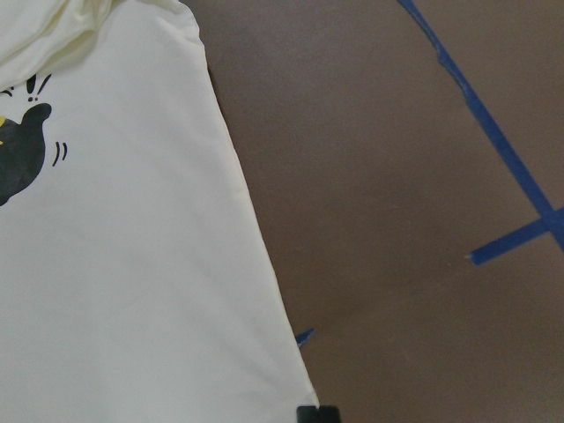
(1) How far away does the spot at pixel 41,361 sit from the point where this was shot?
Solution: 30.4 centimeters
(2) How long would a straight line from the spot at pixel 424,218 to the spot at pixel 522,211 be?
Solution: 6.5 centimeters
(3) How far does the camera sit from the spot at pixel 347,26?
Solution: 33.1 centimeters
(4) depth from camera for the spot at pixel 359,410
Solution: 26.6 centimeters
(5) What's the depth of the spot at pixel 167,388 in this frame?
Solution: 28.6 centimeters
